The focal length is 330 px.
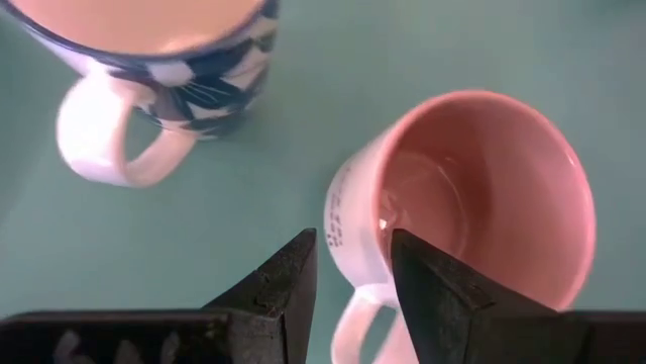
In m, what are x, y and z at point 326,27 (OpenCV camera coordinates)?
(0.000, -0.105, 0.218)

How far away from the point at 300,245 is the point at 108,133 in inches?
2.48

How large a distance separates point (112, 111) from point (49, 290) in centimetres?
13.2

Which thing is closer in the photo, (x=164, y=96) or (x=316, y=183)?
(x=164, y=96)

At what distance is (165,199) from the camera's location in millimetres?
183

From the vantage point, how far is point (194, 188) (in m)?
0.187

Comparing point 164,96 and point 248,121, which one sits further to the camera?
point 248,121

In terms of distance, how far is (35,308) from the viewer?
0.164 m

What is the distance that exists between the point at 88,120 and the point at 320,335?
155 millimetres

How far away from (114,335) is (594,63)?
343 millimetres

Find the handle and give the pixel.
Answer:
[348, 324]

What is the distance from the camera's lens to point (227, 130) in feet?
0.629

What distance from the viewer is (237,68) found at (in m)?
0.111

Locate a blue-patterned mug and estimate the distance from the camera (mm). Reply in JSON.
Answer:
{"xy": [193, 71], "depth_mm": 98}

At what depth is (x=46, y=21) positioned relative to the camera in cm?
8.7

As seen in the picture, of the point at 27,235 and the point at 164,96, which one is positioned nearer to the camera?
the point at 164,96

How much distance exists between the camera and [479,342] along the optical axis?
57mm

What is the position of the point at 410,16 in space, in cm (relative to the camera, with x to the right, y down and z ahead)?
(6.0, -12.0, 23.1)

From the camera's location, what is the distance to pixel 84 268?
17.0 centimetres
